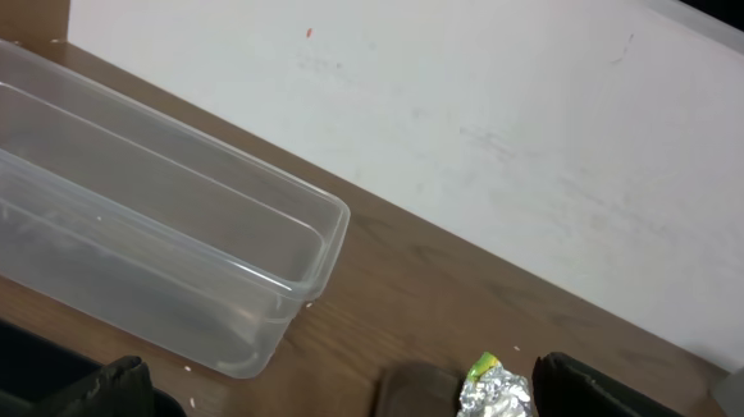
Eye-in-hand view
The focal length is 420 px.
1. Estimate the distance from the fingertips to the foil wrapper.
It's 24.3cm.
